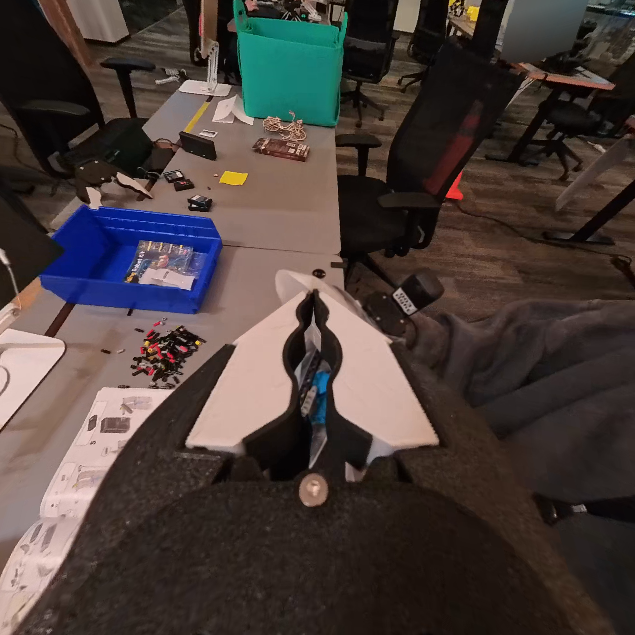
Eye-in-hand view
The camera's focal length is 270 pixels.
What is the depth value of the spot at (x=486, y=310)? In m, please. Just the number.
1.61
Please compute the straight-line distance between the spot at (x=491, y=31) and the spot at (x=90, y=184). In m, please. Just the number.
3.57
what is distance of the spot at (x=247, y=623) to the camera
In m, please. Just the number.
0.04
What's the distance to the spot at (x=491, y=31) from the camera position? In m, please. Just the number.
2.41
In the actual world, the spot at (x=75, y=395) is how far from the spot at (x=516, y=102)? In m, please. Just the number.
5.91
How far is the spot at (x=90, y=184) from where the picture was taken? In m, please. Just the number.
0.68
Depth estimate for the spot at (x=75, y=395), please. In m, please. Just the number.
0.46
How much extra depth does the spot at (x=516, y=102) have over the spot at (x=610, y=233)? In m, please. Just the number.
1.76
